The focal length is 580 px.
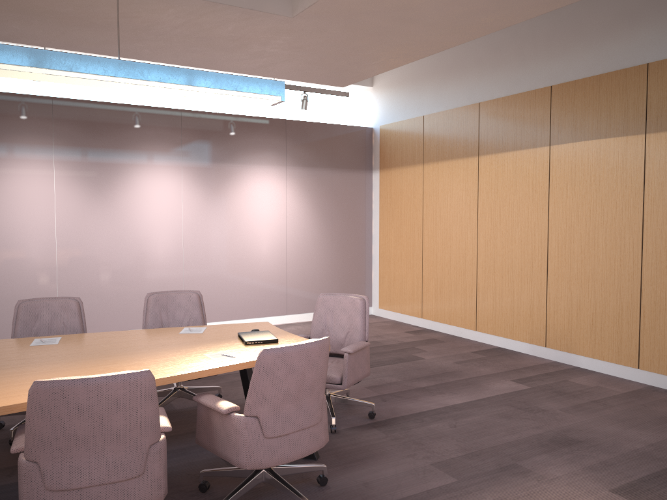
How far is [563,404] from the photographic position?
4928 millimetres

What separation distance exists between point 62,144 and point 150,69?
4.11 metres

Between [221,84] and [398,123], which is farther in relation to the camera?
[398,123]

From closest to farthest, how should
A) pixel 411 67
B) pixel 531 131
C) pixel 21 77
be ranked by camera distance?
pixel 21 77 < pixel 531 131 < pixel 411 67

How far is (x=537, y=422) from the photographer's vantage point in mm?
4491

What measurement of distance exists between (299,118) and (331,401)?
219 inches

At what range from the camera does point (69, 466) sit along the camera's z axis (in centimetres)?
237

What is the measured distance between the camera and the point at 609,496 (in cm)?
331

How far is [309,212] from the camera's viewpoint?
879cm

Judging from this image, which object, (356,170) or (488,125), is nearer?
(488,125)

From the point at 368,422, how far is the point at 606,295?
2.98 metres

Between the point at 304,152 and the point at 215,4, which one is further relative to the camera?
the point at 304,152

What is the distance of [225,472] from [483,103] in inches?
220

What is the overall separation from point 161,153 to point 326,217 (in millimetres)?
2645

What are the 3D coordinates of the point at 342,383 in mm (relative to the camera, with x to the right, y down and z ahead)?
(65, 989, 4269)

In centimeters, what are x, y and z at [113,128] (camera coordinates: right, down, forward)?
(-279, -153, 730)

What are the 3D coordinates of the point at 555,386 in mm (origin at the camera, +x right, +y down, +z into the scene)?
(2101, 1289, 5457)

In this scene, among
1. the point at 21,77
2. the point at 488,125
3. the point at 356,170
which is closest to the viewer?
the point at 21,77

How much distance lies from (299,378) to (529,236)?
4.48 metres

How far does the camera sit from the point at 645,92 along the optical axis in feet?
17.9

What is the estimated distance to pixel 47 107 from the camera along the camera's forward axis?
6.91m

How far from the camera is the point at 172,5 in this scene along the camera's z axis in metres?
4.09

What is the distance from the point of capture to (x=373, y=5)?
4.09m
